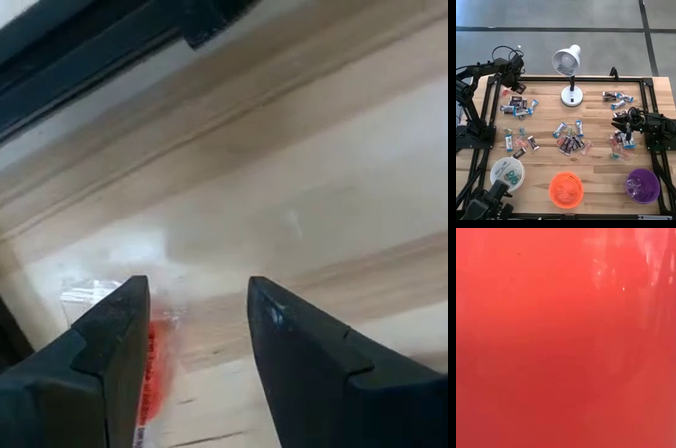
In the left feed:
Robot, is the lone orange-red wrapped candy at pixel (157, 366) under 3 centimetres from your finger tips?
Nope.
